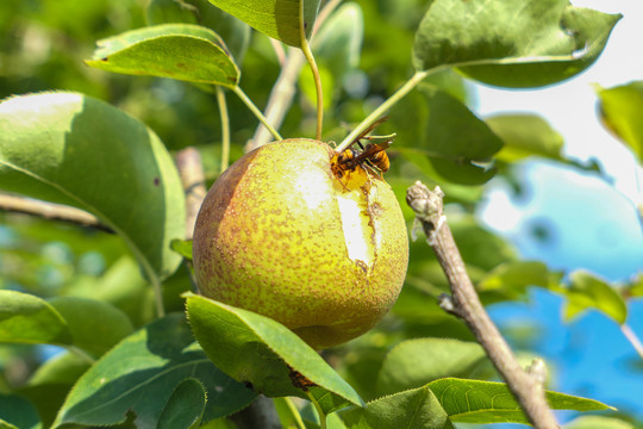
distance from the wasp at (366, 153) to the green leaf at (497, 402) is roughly 0.10 m
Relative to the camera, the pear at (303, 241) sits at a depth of 0.31 m.
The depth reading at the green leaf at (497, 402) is 0.33 m.
